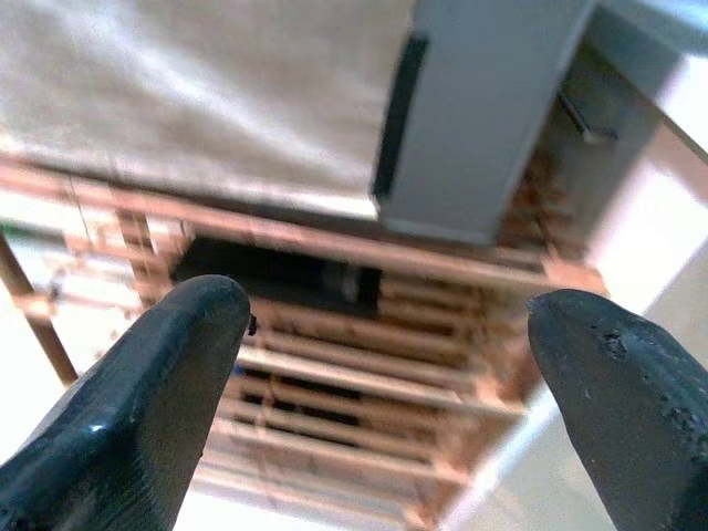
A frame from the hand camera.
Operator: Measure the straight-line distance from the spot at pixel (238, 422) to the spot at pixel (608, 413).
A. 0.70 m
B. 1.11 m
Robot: A. 0.70 m
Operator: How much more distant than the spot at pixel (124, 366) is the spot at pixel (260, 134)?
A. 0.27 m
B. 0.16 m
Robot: A. 0.27 m
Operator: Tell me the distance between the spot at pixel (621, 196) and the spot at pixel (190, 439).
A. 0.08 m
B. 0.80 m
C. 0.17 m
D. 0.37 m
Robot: D. 0.37 m
